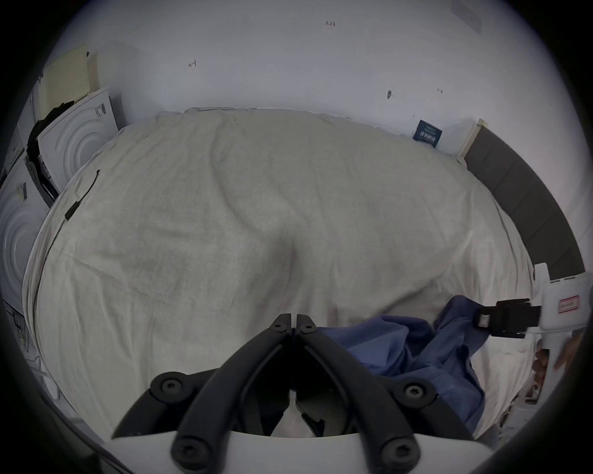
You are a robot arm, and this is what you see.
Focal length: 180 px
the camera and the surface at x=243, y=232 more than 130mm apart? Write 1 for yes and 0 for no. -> 1
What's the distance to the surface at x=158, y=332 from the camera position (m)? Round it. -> It's roughly 0.14m from the lens.
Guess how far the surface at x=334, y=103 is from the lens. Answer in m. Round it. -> I'd say 0.67m.
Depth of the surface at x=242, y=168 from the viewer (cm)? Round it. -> The depth is 31cm.
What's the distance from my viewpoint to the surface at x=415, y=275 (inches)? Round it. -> 9in from the camera.
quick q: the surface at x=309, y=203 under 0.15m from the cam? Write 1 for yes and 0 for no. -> 0
